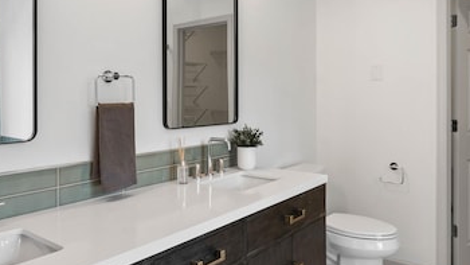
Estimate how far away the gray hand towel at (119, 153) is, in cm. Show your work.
Endpoints: (114, 102), (118, 191)
Real size ≈ 37.3 cm
Size in pixels = √((118 - 114)² + (191 - 102)²) = 89 px
Focal length ≈ 420 px
Distance = focal length · real size / size in pixels = 420 · 37.3 / 89 = 176.0 cm
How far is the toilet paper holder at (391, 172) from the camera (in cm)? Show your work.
Endpoints: (380, 176), (405, 176)
Real size ≈ 18.3 cm
Size in pixels = 405 - 380 = 25 px
Distance = focal length · real size / size in pixels = 420 · 18.3 / 25 = 307.4 cm
